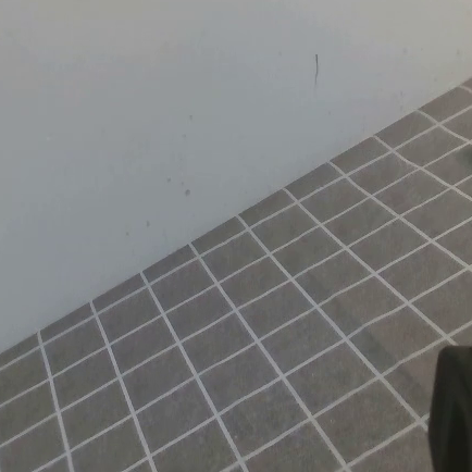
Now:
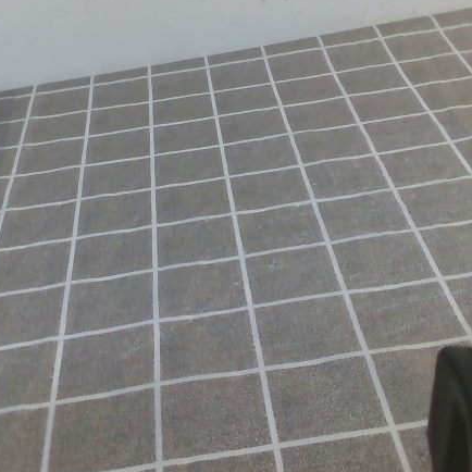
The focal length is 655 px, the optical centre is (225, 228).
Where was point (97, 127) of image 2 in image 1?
[4, 432]
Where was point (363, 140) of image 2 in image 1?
[266, 360]
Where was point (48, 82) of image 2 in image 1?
out of view
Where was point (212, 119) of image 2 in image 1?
[117, 379]
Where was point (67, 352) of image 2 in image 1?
out of view
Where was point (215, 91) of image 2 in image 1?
[111, 343]
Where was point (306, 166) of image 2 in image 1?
[222, 413]
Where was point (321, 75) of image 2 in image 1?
[206, 289]
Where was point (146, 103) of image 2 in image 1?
[47, 381]
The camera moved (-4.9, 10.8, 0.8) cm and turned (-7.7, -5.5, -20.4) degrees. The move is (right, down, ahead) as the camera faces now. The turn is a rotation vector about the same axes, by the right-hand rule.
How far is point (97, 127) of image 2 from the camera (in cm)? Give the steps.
In image 1: (4, 432)
Lens distortion: small
Corrected for the turn = (4, 432) rotated by (7.7, 5.5, 20.4) degrees = (37, 263)
Shift in y = 263 - 127 = 136 px
Pixels from centre = 263 - 228 = 35 px
Depth = (focal length * move down - pixels from centre * move ahead) / shift = (655 * 10.8 - 35 * 0.8) / 136 = (7074 - 28) / 136 = 7046 / 136 = 51.8 cm
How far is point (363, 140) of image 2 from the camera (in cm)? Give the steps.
In image 1: (266, 360)
Lens distortion: small
Corrected for the turn = (266, 360) rotated by (7.7, 5.5, 20.4) degrees = (294, 290)
Shift in y = 290 - 140 = 150 px
Pixels from centre = 290 - 228 = 62 px
Depth = (focal length * move down - pixels from centre * move ahead) / shift = (655 * 10.8 - 62 * 0.8) / 150 = (7074 - 49.6) / 150 = 7024.4 / 150 = 46.8 cm
